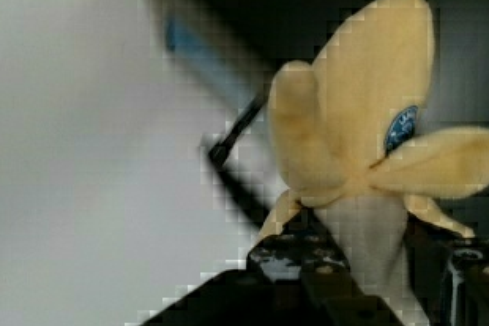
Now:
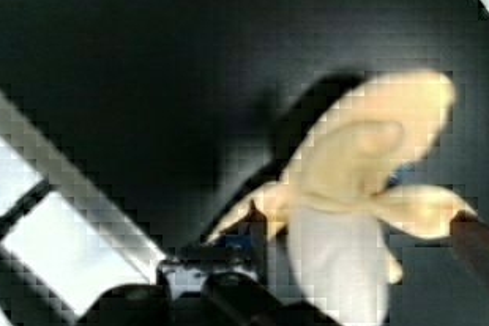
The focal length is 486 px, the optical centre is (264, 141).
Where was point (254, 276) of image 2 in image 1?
on the gripper
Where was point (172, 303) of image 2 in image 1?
on the gripper
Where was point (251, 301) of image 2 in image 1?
on the gripper
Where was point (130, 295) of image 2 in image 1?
on the gripper
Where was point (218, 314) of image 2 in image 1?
on the gripper
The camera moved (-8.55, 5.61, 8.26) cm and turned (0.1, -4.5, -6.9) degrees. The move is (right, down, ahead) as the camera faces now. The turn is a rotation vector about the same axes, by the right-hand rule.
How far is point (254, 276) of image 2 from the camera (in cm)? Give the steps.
Same point in image 1: it moves with the camera, so can't triangulate
Depth ≈ 11.3 cm
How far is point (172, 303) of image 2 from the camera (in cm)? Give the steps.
Same point in image 1: it moves with the camera, so can't triangulate
Depth ≈ 10.7 cm
